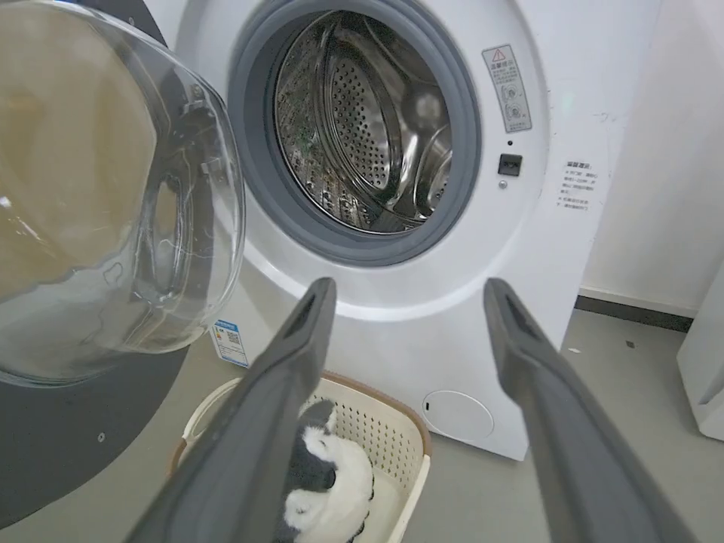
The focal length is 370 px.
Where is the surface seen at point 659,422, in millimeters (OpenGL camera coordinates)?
(548, -281, -620)

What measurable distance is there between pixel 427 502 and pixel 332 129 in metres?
0.750

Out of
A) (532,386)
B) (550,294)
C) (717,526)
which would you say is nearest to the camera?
(532,386)

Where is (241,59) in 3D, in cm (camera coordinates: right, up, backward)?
(-14.5, 25.8, -46.1)

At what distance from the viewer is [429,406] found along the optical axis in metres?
0.582

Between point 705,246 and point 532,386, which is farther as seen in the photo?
point 705,246

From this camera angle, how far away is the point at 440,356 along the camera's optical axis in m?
0.519

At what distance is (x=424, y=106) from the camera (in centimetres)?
74.1

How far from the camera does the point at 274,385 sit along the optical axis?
0.258 ft

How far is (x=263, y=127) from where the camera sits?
0.541m

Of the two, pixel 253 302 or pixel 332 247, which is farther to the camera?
pixel 253 302

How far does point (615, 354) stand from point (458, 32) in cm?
76.6

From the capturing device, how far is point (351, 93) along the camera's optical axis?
0.795 m

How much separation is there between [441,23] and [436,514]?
62.5cm

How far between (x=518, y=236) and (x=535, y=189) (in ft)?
0.179

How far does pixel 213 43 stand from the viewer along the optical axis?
470mm

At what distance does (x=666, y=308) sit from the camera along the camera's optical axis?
0.799 meters

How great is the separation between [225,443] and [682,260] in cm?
99.7

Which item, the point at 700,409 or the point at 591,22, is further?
the point at 700,409

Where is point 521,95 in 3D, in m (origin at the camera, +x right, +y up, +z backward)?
(0.153, 0.170, -0.340)

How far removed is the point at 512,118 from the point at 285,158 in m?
0.366

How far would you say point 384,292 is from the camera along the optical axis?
20.86 inches

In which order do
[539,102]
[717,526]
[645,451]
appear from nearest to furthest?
[539,102] → [717,526] → [645,451]
